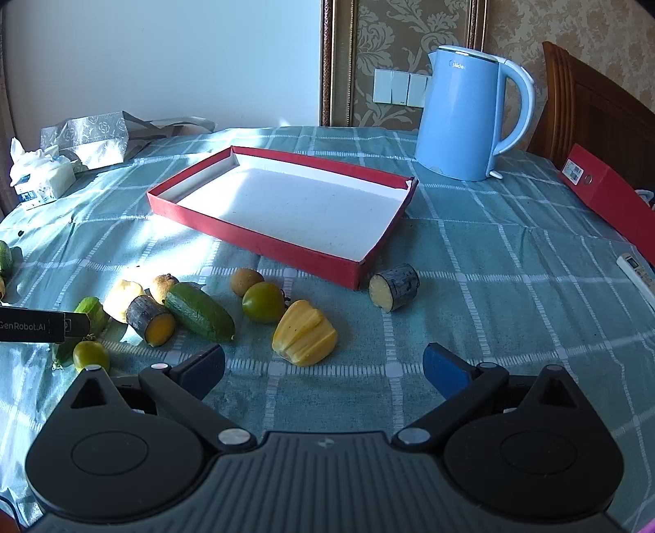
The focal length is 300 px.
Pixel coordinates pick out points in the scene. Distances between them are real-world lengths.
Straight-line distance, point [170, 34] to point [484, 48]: 82.6 cm.
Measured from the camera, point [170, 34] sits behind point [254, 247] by 25.0 cm.
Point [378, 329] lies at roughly 25.5 cm from the camera.
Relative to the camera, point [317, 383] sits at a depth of 21.6 cm.
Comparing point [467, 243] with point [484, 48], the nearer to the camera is point [467, 243].
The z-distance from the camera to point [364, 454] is 5.1 cm.
